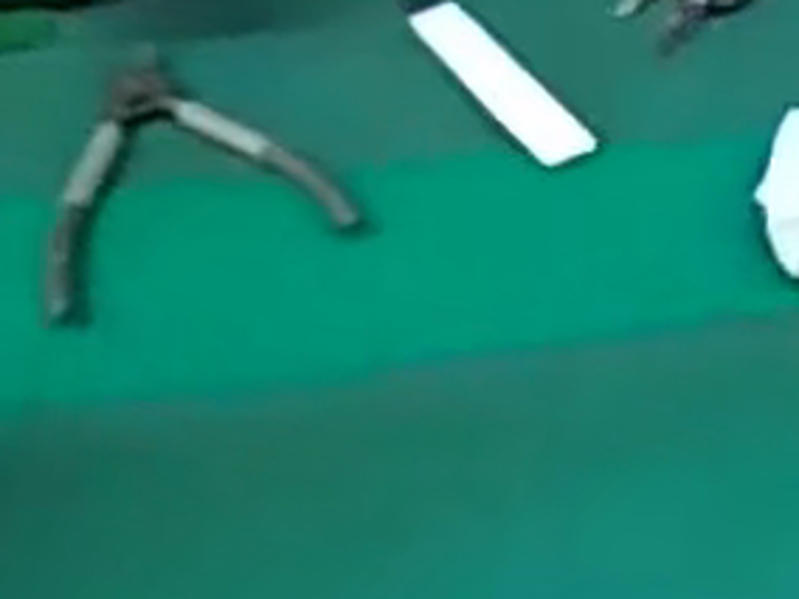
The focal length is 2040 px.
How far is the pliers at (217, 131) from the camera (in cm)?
74.2
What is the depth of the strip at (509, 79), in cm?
75.5
